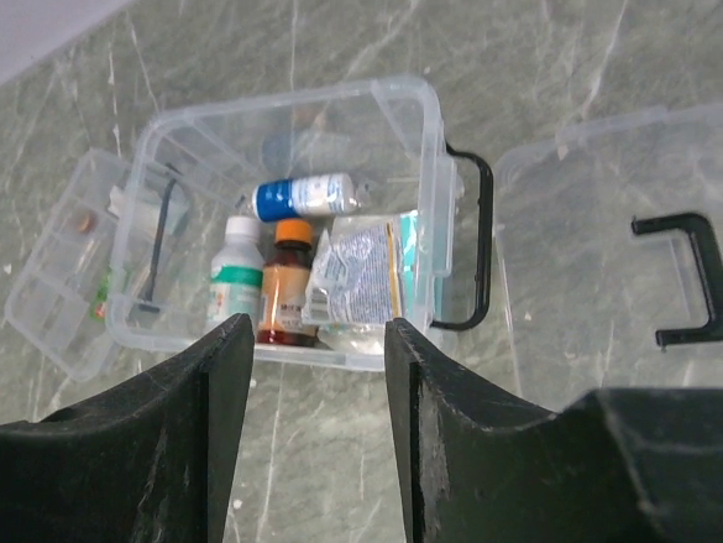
If the robot picked up the orange cap located at <293, 229>, it would carry it to the black handle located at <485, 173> by moving it to the right in the frame.
From the camera's view, relative to the white bottle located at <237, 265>, the black handle is on the right.
Sliding the white bottle over to the black handle would move it in the image in this vertical direction: up.
